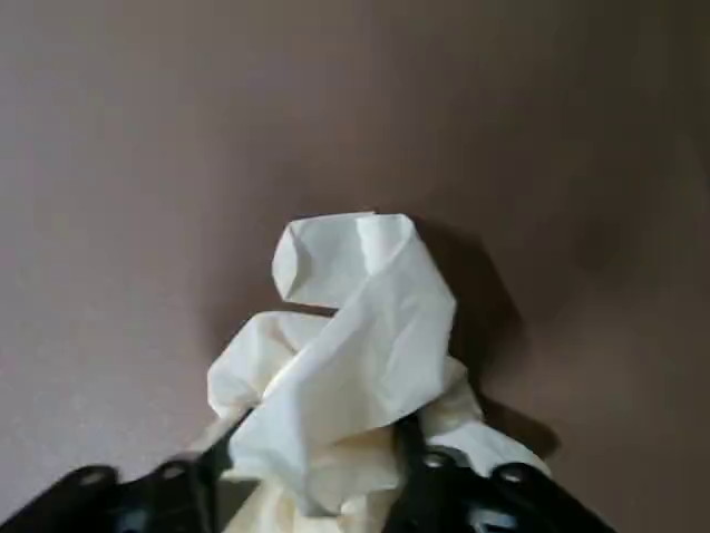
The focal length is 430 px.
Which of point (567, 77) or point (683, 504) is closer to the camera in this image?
point (567, 77)

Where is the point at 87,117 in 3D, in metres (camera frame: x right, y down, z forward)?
(-0.084, -0.047, 0.134)

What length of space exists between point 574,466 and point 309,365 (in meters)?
0.121

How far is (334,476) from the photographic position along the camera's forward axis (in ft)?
0.362

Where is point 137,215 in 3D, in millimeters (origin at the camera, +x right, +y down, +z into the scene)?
(-71, -17, 140)

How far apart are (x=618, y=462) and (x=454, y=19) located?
0.559 feet

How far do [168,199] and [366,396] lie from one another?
89mm

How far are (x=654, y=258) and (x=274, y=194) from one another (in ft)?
0.438

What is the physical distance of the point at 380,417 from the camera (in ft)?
0.379

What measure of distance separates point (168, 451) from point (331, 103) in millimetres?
133

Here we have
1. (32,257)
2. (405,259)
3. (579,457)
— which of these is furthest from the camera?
(579,457)

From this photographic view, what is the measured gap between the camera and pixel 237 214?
142 mm

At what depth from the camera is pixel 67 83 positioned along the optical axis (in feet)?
0.435

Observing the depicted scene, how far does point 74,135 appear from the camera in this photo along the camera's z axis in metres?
0.135

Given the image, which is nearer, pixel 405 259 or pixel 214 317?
pixel 405 259

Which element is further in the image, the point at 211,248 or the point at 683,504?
the point at 683,504

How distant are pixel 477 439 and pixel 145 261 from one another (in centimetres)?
11.7

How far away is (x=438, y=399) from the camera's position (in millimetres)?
130

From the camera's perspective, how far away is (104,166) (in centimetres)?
13.7

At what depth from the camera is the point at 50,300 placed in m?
0.143

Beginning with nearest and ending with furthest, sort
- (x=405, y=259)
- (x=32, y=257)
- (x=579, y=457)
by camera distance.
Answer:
(x=405, y=259), (x=32, y=257), (x=579, y=457)

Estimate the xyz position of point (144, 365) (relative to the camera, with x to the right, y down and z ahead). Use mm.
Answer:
(-73, 34, 148)

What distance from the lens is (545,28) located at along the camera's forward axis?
136mm
